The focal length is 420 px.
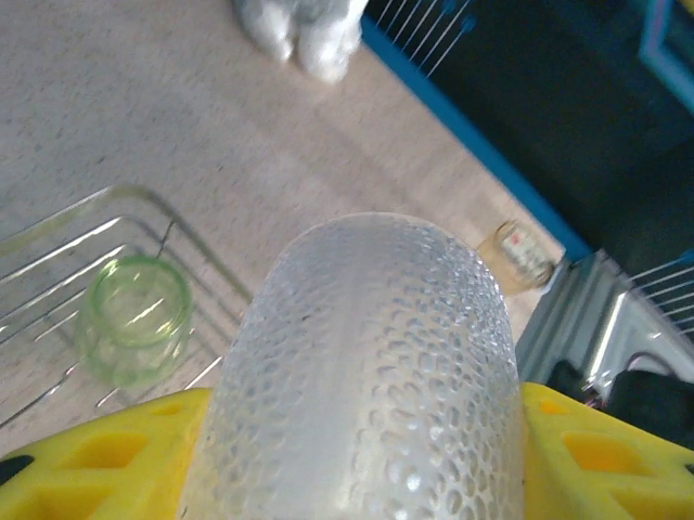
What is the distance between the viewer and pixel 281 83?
1.622 ft

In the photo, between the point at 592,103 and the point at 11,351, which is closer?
the point at 11,351

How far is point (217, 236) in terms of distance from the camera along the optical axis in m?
0.384

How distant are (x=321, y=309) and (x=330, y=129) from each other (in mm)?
453

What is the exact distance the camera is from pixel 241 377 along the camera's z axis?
0.233ft

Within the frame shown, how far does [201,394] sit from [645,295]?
2.364 ft

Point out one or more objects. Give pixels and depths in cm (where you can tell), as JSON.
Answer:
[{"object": "pale green translucent tumbler", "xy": [136, 319], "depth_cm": 23.1}, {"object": "clear dimpled plastic tumbler", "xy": [369, 359]}]

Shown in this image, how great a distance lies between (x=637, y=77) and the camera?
1.587ft

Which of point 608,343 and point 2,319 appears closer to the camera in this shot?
point 2,319

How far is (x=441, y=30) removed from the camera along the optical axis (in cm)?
58.6

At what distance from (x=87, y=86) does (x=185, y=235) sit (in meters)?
0.174

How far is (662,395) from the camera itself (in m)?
0.337

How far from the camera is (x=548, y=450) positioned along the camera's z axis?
0.211 ft

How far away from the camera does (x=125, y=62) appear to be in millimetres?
418

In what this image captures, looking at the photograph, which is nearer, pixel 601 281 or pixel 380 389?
pixel 380 389

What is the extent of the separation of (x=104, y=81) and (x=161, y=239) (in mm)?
174

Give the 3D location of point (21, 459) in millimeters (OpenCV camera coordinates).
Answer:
(-47, 29, 60)

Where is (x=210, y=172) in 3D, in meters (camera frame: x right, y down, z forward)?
(-0.132, -0.084, 0.408)
